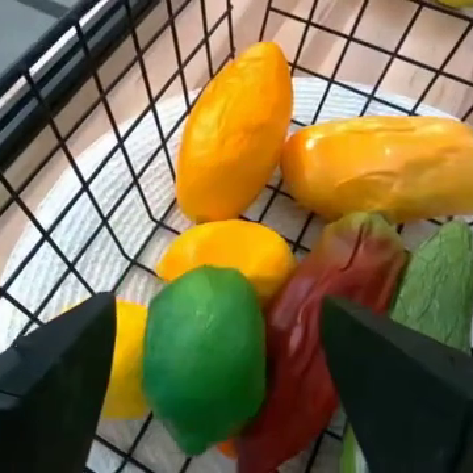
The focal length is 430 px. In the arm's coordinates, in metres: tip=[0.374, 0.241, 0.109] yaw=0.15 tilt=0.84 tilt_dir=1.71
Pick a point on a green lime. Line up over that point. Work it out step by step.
Green lime: at (205, 354)
Going straight down, the gripper lands at: (216, 356)
Error right in the image ≈ -0.004 m
Error up in the image ≈ 0.001 m
Image right, in the arm's axes = (cos(yaw), sin(yaw)) = (cos(0.15), sin(0.15)) = (0.989, 0.149)
Image up, in the arm's axes = (-sin(yaw), cos(yaw)) = (-0.149, 0.989)
Move = error right × image right + error up × image up = -0.004 × (0.989, 0.149) + 0.001 × (-0.149, 0.989) = (-0.004, 0.000) m
New position = tip + move = (0.374, 0.241) + (-0.004, 0.000) = (0.370, 0.241) m
Length of the move = √((-0.004)² + 0.000²) = 0.004 m
Lined up before the move (within 0.02 m)? 0.004 < 0.02, so yes
